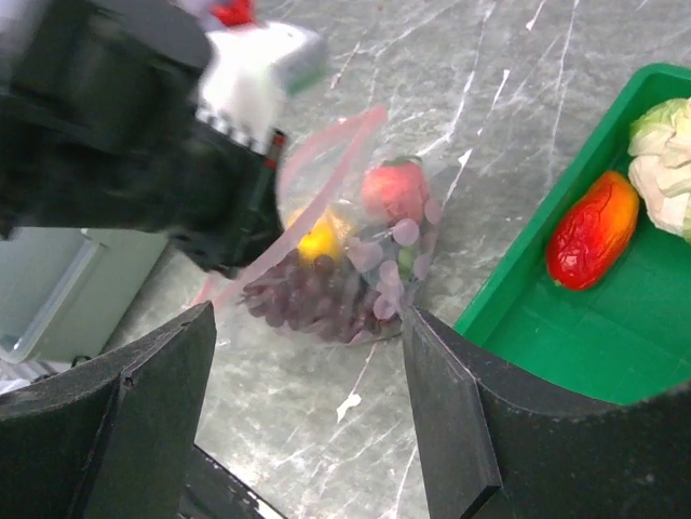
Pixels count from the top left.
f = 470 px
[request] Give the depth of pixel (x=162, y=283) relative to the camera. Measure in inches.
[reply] approximately 24.7 in
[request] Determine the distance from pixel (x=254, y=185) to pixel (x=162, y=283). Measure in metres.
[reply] approximately 0.412 m
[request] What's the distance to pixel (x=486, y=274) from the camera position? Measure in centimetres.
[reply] approximately 47.1 cm
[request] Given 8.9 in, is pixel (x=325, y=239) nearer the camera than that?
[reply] nope
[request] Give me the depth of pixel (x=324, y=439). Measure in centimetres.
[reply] approximately 46.7 cm
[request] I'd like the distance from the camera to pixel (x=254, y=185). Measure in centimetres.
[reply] approximately 27.2 cm
